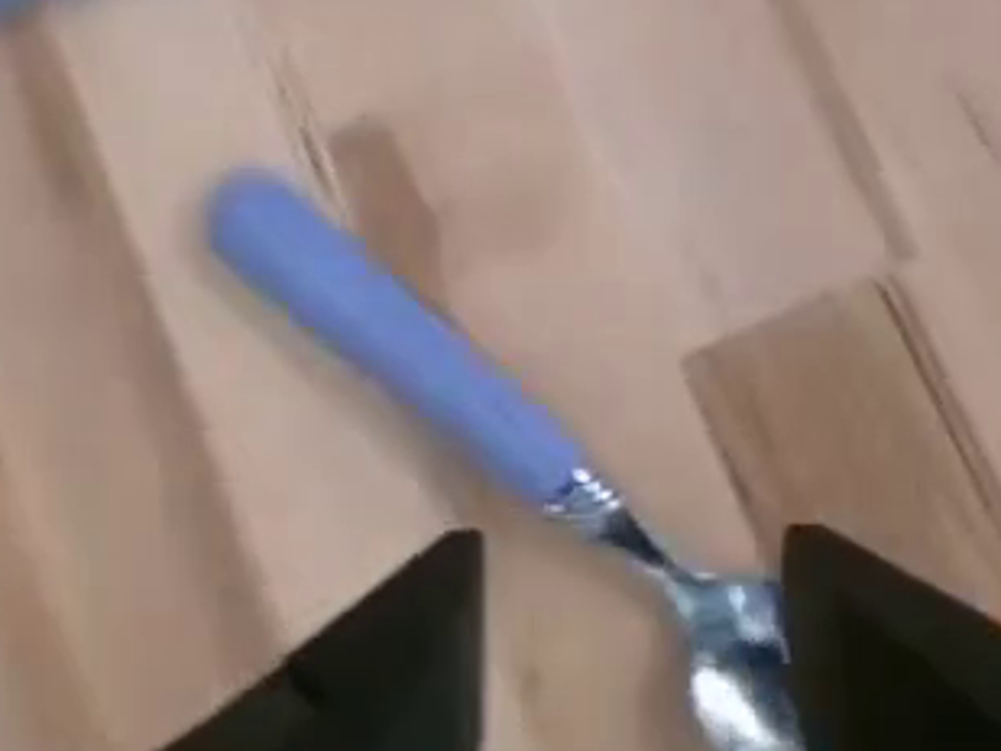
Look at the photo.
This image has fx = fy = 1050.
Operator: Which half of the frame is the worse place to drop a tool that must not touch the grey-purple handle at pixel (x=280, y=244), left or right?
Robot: Left
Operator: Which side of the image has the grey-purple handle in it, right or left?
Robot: Left
